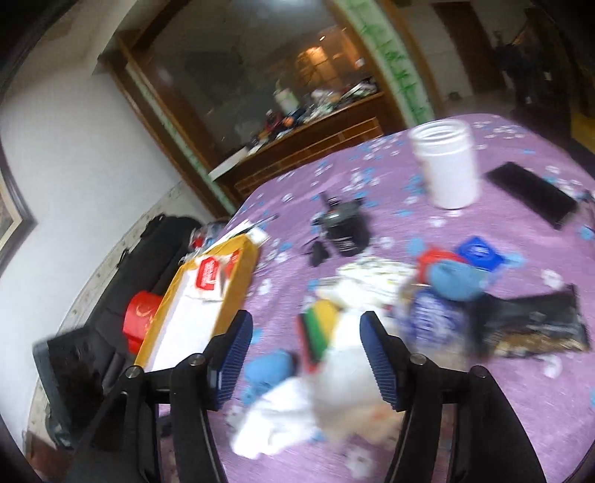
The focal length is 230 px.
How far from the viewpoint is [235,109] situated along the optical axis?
4.080ft

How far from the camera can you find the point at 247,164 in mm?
1321

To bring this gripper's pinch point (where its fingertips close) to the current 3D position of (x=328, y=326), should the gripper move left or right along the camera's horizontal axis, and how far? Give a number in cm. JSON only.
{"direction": "right", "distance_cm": 2.2}

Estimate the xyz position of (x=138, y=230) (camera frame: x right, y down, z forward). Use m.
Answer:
(-1.179, -0.179, 1.325)

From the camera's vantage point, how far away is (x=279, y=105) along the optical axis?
1.18m

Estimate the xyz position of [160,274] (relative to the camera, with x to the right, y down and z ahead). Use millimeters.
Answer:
(-859, 114, 1188)

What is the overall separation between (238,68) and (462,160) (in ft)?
4.72

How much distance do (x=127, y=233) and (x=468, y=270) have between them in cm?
175.6

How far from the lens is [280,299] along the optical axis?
31.8cm

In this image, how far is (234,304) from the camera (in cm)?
32.5

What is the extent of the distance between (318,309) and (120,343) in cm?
118.8

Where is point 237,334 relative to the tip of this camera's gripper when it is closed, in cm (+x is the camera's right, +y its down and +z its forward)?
(-3.0, -0.2, -3.4)

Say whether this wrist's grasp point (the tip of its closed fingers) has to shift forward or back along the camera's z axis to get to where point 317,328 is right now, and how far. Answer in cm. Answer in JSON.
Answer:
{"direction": "forward", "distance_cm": 8.2}

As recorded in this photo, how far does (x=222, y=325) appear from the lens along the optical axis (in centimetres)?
28.8

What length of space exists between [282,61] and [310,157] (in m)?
0.64

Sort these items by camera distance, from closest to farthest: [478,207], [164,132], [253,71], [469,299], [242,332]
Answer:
[242,332] < [469,299] < [478,207] < [253,71] < [164,132]

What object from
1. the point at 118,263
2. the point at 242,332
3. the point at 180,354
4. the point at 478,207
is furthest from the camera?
the point at 118,263

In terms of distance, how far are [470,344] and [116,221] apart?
1.79m

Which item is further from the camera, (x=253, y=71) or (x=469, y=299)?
(x=253, y=71)

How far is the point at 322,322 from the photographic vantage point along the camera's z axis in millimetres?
213

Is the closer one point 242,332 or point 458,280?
point 242,332

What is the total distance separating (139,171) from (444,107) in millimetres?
2087

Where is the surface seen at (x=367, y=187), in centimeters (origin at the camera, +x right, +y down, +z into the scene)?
(12.6, -13.4, 42.4)

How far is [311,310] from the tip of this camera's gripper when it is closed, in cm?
11.0

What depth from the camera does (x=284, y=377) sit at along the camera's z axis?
19.3cm

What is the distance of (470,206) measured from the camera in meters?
0.25

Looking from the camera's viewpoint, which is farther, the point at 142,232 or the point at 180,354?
the point at 142,232
